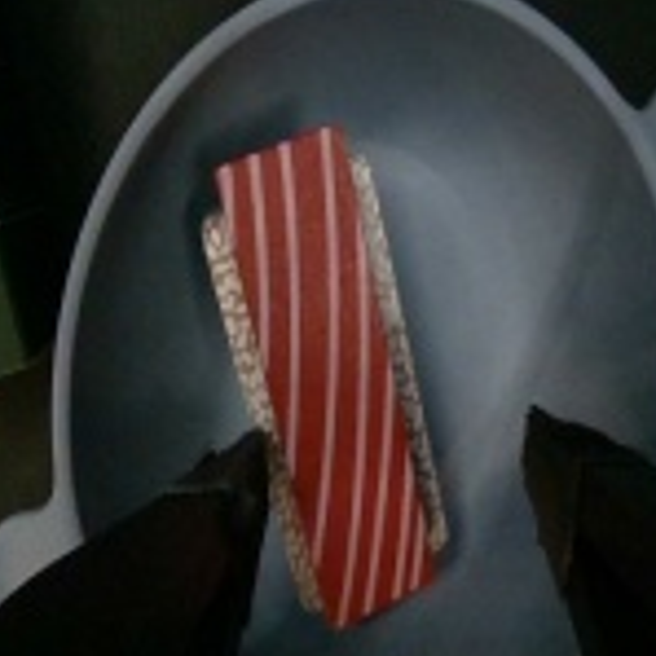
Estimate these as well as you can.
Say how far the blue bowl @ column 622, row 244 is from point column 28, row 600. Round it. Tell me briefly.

Looks like 12cm.

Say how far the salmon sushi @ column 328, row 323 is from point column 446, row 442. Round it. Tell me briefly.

Looks like 5cm.

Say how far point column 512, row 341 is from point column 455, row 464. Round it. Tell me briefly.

Looks like 3cm.

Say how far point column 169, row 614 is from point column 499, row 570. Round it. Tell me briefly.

Looks like 10cm.

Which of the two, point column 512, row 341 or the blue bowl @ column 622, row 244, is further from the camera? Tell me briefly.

Point column 512, row 341.

